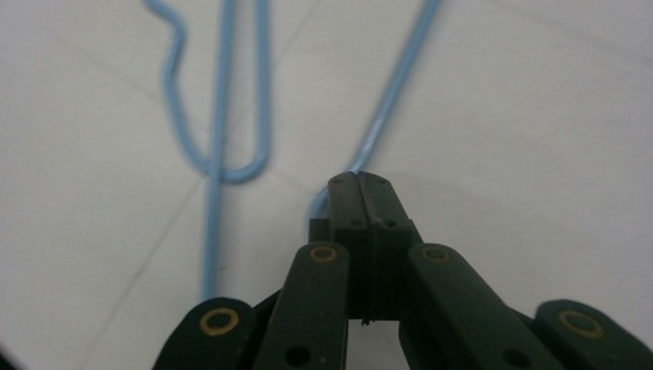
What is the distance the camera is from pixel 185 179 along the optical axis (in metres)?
0.124

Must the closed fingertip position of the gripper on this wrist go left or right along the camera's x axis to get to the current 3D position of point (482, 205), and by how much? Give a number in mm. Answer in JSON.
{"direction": "right", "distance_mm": 42}

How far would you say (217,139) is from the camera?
12.5cm

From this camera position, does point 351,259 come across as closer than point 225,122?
Yes

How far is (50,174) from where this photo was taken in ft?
0.434

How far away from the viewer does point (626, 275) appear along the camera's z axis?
9.8cm

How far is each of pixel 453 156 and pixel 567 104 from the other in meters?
0.041

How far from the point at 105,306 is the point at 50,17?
127mm

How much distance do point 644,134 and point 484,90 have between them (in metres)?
0.049

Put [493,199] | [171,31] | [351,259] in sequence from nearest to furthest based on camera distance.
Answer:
[351,259] < [493,199] < [171,31]

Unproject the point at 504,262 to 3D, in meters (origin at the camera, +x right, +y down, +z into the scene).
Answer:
(0.055, 0.024, 0.103)

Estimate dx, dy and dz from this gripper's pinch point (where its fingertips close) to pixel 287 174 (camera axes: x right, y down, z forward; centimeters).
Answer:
(-2.2, -1.0, 0.6)

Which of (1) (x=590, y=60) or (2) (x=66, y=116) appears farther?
(2) (x=66, y=116)

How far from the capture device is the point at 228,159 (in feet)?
0.402

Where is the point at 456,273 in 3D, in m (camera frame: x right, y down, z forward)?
(0.024, 0.016, 0.060)

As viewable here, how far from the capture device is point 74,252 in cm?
12.5

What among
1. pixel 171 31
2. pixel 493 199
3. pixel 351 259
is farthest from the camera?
pixel 171 31

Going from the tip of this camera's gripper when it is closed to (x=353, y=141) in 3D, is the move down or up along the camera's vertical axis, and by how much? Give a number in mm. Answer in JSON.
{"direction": "up", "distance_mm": 22}

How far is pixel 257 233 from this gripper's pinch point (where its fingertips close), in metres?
0.034

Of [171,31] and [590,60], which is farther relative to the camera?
[171,31]

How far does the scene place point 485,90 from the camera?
0.373 feet

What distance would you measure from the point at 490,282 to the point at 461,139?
4.7 cm

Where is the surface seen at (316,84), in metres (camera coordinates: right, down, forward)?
(-0.003, -0.037, 0.123)

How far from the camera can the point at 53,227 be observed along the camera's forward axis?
12.8 centimetres

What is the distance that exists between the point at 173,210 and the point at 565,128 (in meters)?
0.137

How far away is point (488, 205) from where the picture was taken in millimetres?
107

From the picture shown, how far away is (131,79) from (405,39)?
0.358 feet
